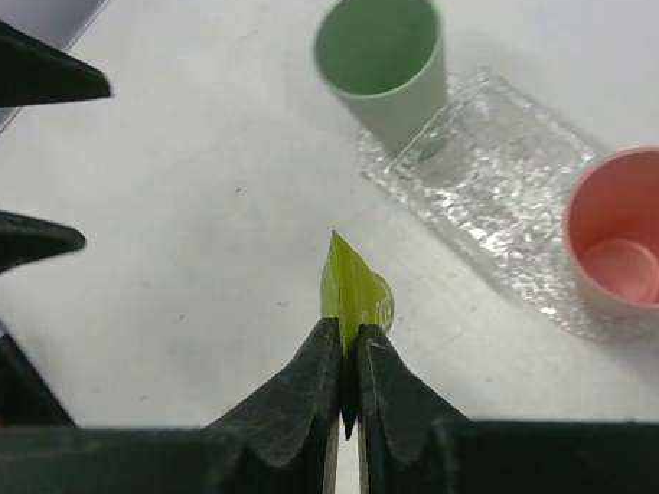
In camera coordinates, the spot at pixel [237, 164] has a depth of 54.2 cm.
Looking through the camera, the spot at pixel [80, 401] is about 53.9 cm away.
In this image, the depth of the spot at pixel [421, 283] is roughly 45.1 cm.
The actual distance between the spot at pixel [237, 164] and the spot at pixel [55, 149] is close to 23.1 cm.
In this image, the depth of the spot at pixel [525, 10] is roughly 47.9 cm.
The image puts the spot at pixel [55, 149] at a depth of 63.2 cm.
